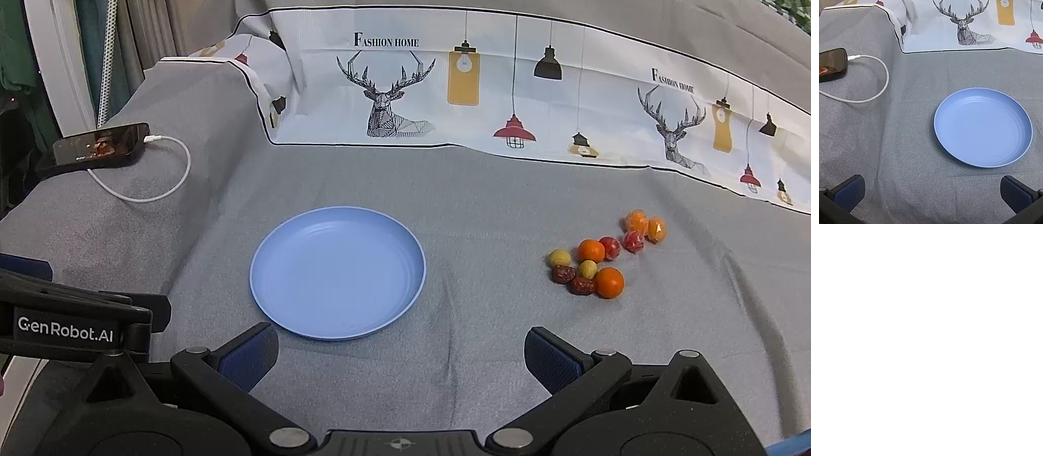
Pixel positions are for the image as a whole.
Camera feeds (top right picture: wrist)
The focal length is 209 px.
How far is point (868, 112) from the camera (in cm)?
34.2
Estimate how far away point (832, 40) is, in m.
0.355
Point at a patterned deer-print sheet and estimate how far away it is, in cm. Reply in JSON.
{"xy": [968, 21], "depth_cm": 61.9}
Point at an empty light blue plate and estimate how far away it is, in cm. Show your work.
Position in the image: (983, 127)
Edge pixels: (934, 114), (1031, 141)
Span in pixels = √((1031 − 934)² + (141 − 114)²) = 101 px
Actual span ≈ 19.7 cm
Distance from the camera = focal length × actual span / span in pixels = 209 × 19.7 / 101 = 40.8 cm
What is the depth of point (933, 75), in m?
0.523
